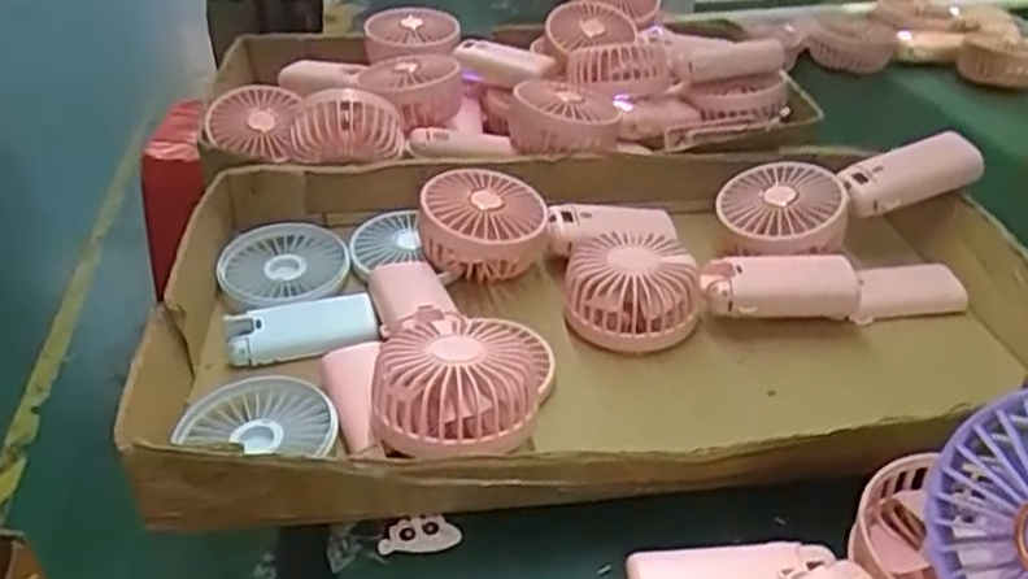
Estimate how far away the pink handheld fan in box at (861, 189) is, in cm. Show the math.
Edges: (719, 220), (984, 172)
Physical size ≈ 19.5 cm
Size in pixels = √((984 − 719)² + (220 − 172)²) = 269 px
Focal length ≈ 850 px
Distance from the camera = focal length × physical size ÷ size in pixels = 850 × 19.5 ÷ 269 = 61.6 cm
